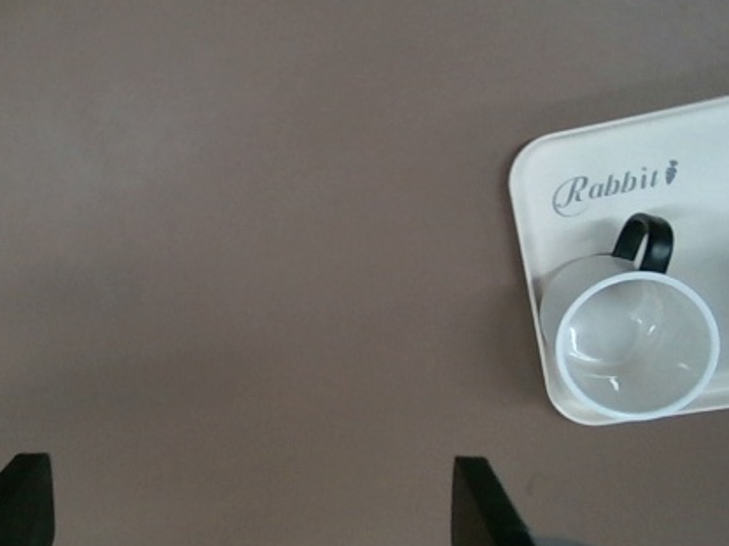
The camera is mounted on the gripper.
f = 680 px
Question: Along the gripper's forward direction, how far do the fingertips have left to the cup at 633,338? No need to be exact.
Answer: About 33 centimetres.

Question: What distance lies between the black handle at 642,228 and the tips of the gripper? No need to be exact.
Answer: About 38 centimetres.

Question: how much do we shift the wrist sideways to center the fingers on the cup at 633,338
No need to be exact.
Answer: Right: 26 centimetres.

